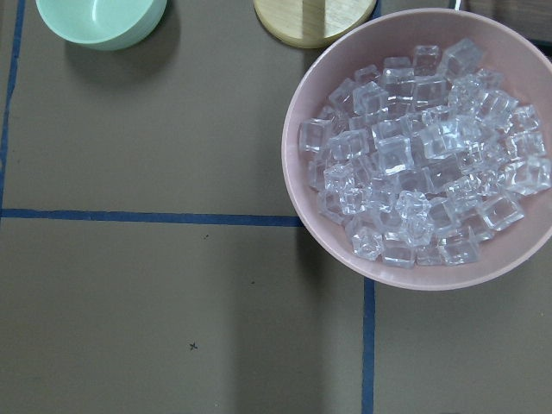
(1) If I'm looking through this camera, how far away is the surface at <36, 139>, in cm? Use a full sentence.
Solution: The distance from the camera to the surface at <36, 139> is 44.1 cm.
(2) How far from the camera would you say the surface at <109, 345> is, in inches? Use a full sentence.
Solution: The camera is separated from the surface at <109, 345> by 15.8 in.
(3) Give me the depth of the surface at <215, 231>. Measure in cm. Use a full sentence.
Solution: In this image, the depth of the surface at <215, 231> is roughly 39.7 cm.
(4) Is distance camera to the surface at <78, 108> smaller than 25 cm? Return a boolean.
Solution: False
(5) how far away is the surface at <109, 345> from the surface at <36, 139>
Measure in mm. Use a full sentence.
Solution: distance from the surface at <36, 139> to the surface at <109, 345> is roughly 239 mm
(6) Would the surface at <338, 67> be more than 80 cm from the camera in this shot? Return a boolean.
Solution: False
